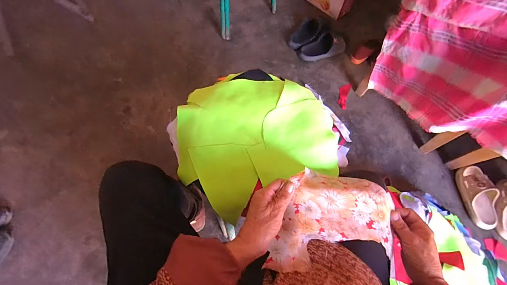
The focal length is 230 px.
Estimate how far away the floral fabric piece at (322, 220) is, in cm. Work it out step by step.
Edges: (268, 249), (392, 249)
Physical span ~ 19.9 cm
Span in pixels = 392 - 268 = 124 px
Depth = focal length * physical span / span in pixels = 230 * 19.9 / 124 = 36.9 cm
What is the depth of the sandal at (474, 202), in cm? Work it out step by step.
Edges: (466, 166), (493, 228)
Physical span ~ 24.3 cm
Span in pixels = sqrt((493 - 466)**2 + (228 - 166)**2) = 68 px
Depth = focal length * physical span / span in pixels = 230 * 24.3 / 68 = 82.2 cm
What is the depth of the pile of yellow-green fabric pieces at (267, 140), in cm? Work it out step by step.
Edges: (178, 149), (336, 149)
Physical span ~ 32.4 cm
Span in pixels = 336 - 178 = 158 px
Depth = focal length * physical span / span in pixels = 230 * 32.4 / 158 = 47.2 cm
